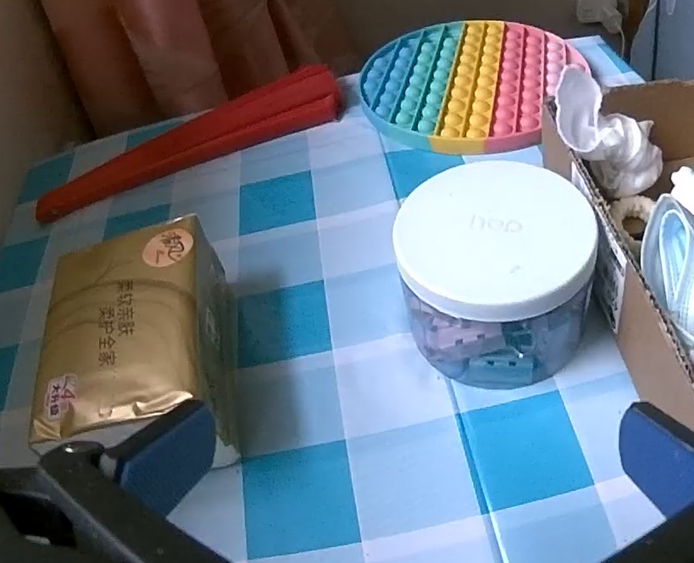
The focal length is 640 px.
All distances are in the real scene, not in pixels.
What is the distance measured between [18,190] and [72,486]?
51.5cm

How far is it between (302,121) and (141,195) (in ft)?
0.454

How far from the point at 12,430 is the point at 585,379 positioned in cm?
32.1

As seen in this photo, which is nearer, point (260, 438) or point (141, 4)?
point (260, 438)

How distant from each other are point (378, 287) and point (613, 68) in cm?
30.4

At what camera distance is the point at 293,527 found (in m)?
0.266

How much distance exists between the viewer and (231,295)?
375 millimetres

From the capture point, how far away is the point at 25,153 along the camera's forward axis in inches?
21.16

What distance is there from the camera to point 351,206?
411 mm

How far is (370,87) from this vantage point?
0.496 m

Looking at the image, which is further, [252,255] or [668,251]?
[252,255]

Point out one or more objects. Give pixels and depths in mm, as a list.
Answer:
- white-lidded jar (497,274): 256 mm
- red folded fan (188,151): 476 mm
- white cloth (603,130): 306 mm
- cardboard box (680,333): 242 mm
- blue checked tablecloth (341,503): 270 mm
- gold tissue pack (129,333): 283 mm

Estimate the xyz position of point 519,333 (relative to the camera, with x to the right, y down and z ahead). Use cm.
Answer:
(7.4, 2.3, 26.6)

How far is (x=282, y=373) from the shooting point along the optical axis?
32.8cm

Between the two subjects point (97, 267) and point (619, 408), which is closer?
point (619, 408)

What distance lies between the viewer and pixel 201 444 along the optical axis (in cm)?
12.2

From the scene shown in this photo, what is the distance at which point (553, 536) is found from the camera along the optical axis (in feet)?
0.780

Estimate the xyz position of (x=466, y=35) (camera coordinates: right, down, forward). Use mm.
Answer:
(104, -221, 530)
